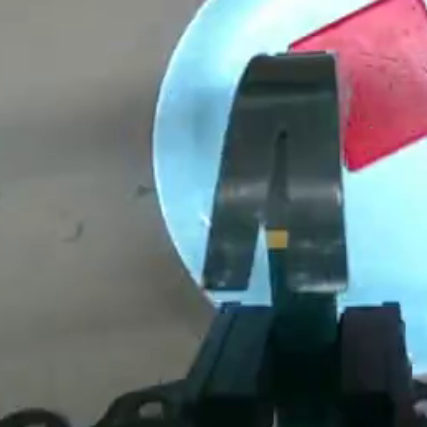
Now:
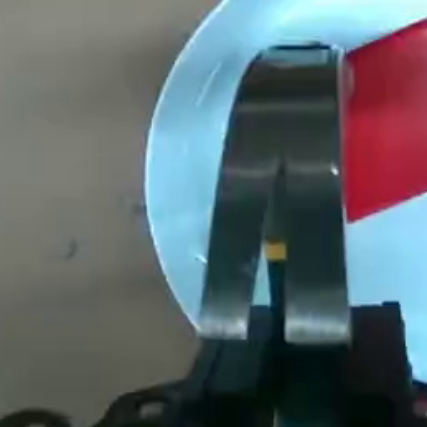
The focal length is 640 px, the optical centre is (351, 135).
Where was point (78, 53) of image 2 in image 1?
[84, 36]
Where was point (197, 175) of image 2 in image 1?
[199, 147]
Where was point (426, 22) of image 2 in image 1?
out of view
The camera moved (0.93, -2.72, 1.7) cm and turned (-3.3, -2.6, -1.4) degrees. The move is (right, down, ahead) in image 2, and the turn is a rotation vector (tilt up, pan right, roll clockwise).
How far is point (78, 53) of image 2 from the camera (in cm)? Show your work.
Same point in image 1: (84, 36)
Lens distortion: small
With the camera's turn undone = (84, 36) rotated by (3.3, 2.6, 1.4) degrees = (118, -6)
Parallax in y = -6 − 53 = -59 px
Pixels from centre = -6 − 135 = -141 px
Depth = (focal length × move down − pixels from centre × move ahead) ÷ parallax = (640 × (-2.72) − (-141) × 1.7) ÷ (-59) = (-1740.8 − (-239.7)) ÷ (-59) = -1501.1 ÷ (-59) = 25.4 cm
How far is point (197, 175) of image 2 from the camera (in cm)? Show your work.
Same point in image 1: (199, 147)
Lens distortion: small
With the camera's turn undone = (199, 147) rotated by (3.3, 2.6, 1.4) degrees = (229, 107)
Parallax in y = 107 − 175 = -68 px
Pixels from centre = 107 − 135 = -28 px
Depth = (focal length × move down − pixels from centre × move ahead) ÷ parallax = (640 × (-2.72) − (-28) × 1.7) ÷ (-68) = (-1740.8 − (-47.6)) ÷ (-68) = -1693.2 ÷ (-68) = 24.9 cm
